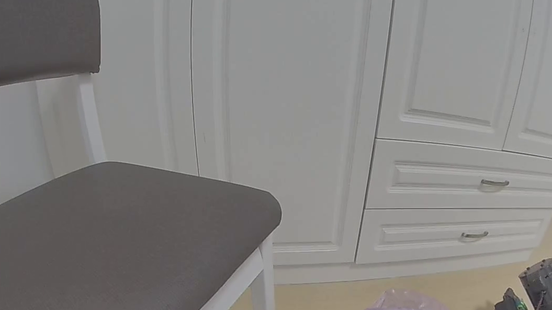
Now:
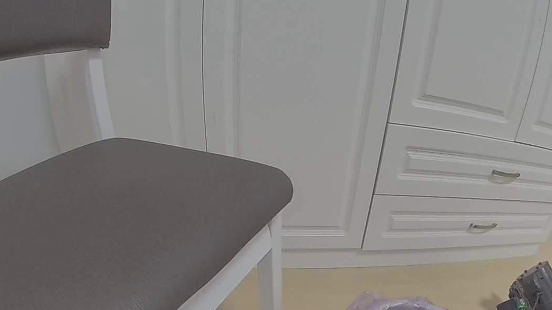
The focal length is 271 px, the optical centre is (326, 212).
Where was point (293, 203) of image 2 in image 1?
[283, 224]
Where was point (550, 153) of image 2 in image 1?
[538, 160]
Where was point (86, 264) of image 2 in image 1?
[84, 294]
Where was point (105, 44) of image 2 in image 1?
[95, 69]
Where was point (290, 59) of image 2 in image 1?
[278, 79]
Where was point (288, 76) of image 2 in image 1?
[276, 95]
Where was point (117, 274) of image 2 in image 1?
[114, 304]
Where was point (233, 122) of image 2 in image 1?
[223, 142]
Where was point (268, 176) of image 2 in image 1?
[258, 199]
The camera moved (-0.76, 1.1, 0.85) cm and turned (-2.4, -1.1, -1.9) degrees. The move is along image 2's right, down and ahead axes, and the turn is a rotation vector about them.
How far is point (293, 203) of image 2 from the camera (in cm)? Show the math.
Match in image 1: (283, 224)
Lens distortion: small
Corrected for the turn = (283, 224) rotated by (2.4, 1.1, 1.9) degrees = (288, 211)
Parallax in y = 211 − 203 = 8 px, too small to triangulate
Estimated depth ≈ 66.9 cm
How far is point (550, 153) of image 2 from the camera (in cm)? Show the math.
Match in image 1: (538, 160)
Lens distortion: too large to triangulate
Estimated depth ≈ 68.8 cm
